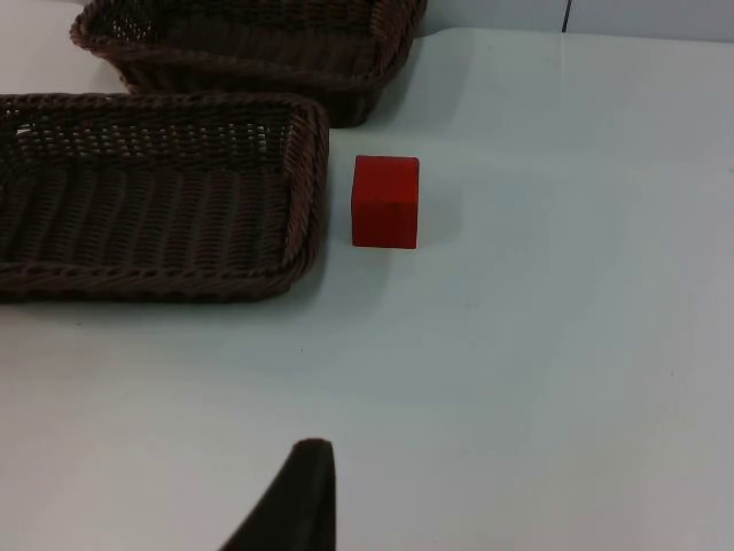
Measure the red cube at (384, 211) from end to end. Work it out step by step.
Actual size ≈ 6.5 cm
Endpoints: (384, 246), (386, 157)
Size in the image = sqrt((386 - 384)^2 + (246 - 157)^2) = 89 px
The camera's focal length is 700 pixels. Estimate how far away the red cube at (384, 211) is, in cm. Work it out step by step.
Depth = focal length * actual size / size in the image = 700 * 6.5 / 89 = 51.1 cm
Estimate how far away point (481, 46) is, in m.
0.699
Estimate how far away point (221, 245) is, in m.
0.511
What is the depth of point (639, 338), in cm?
46.6
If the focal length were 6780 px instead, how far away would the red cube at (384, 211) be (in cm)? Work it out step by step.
Depth = focal length * actual size / size in the image = 6780 * 6.5 / 89 = 495.2 cm
